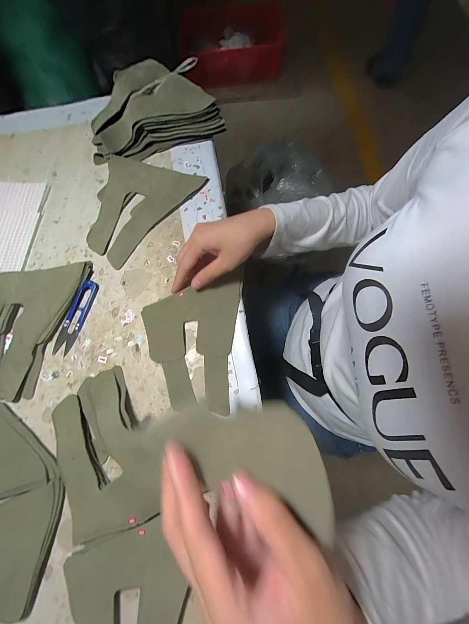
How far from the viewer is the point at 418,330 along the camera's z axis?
177 mm

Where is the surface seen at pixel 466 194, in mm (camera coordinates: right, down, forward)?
(152, -78, 162)

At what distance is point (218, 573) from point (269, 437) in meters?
0.07

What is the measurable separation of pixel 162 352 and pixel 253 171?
0.58m

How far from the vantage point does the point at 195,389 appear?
30.1cm

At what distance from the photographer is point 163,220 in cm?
36.3

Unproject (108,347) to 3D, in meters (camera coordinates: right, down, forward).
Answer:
(-0.163, 0.046, 0.319)

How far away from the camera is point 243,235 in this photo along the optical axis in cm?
27.5

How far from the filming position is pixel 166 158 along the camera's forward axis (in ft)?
1.28

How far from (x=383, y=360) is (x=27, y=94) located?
202.2cm

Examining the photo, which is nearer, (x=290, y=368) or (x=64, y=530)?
(x=64, y=530)

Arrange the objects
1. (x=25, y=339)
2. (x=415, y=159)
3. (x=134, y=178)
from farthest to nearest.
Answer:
(x=134, y=178), (x=25, y=339), (x=415, y=159)

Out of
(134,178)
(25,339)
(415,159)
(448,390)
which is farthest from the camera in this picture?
(134,178)

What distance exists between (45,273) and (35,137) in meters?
0.27

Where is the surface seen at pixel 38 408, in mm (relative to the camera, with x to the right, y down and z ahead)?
(-240, 119, 302)

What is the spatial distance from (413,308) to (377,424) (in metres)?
0.10

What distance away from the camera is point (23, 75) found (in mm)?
1209

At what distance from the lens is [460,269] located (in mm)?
159

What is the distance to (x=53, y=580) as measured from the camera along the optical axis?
25.5 cm

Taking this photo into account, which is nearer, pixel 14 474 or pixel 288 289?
pixel 14 474

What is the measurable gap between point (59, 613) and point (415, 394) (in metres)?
0.40

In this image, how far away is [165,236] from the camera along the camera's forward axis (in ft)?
1.18
